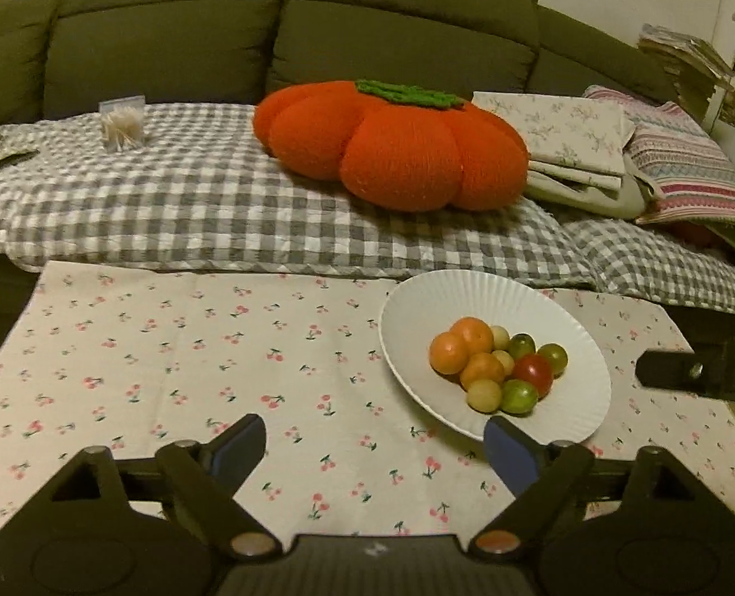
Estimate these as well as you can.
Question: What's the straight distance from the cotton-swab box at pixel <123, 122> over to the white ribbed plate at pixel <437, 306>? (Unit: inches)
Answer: Around 20.0 inches, point to point.

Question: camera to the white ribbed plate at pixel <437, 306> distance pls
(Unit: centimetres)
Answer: I'd say 39.5 centimetres.

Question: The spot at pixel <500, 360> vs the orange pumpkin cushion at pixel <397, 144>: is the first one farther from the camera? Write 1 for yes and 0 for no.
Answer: 0

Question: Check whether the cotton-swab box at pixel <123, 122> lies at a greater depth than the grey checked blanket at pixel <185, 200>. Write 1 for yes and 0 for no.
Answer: 1

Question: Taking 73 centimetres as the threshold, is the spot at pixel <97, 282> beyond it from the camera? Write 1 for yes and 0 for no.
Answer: 0

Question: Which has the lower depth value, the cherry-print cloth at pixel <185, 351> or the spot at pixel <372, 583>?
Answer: Going with the spot at pixel <372, 583>.

